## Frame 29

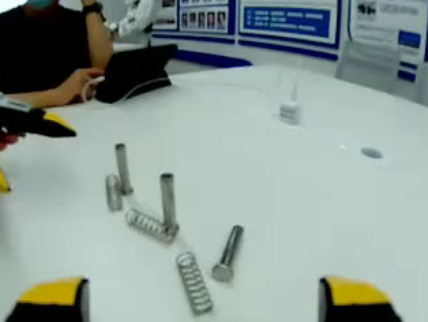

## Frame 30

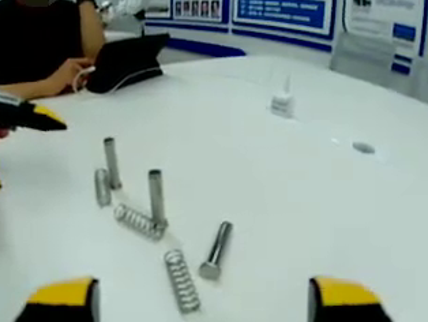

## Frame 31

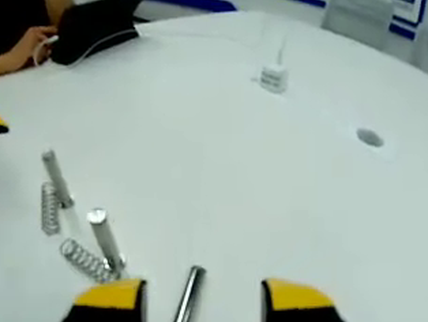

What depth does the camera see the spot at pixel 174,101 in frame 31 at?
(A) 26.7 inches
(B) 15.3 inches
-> (B)
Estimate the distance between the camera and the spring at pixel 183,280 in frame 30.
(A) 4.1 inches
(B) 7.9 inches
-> (B)
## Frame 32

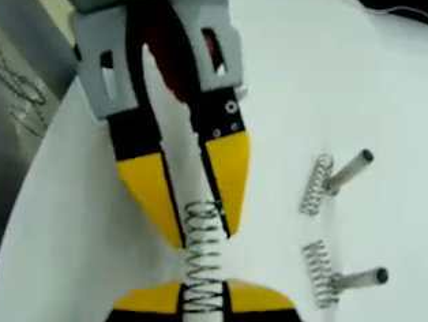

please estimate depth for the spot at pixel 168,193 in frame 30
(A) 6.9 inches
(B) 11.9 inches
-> (B)
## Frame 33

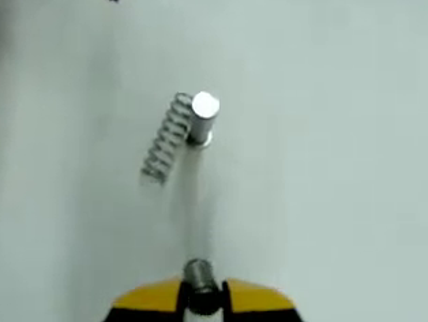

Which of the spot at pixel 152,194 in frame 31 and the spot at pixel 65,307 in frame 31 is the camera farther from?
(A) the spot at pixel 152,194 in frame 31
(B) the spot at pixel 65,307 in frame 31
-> (A)
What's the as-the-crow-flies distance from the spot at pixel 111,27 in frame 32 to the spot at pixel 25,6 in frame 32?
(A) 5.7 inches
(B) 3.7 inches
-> (A)
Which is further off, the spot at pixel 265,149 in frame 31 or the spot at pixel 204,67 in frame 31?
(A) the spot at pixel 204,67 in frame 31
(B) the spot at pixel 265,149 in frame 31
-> (A)
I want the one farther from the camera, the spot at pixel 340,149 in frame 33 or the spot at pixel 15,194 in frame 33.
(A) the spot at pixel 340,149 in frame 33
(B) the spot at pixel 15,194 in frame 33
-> (A)
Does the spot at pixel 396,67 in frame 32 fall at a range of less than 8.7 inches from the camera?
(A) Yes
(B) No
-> (B)
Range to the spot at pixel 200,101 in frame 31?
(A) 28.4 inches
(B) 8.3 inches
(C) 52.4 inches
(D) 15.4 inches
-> (D)
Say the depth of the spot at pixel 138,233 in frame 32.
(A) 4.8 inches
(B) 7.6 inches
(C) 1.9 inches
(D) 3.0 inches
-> (B)
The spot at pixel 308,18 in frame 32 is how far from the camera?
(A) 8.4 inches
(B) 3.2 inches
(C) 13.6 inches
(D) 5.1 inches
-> (C)
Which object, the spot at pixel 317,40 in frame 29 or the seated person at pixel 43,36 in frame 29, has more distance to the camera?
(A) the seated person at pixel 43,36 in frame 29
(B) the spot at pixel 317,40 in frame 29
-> (B)
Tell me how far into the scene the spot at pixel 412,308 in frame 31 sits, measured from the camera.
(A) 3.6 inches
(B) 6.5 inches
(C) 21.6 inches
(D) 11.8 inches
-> (B)
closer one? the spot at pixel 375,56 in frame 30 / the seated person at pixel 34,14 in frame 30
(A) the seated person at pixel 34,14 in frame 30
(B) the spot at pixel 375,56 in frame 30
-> (A)
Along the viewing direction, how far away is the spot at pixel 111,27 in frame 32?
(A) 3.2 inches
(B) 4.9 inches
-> (B)
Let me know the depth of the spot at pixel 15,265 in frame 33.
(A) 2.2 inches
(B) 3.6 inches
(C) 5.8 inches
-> (C)
